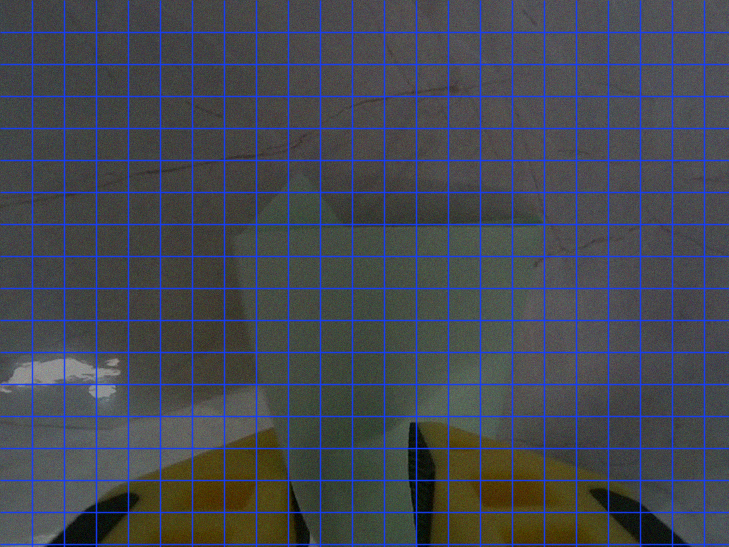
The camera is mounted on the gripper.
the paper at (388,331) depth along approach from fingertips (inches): 0.7
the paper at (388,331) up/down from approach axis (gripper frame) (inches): up by 0.7
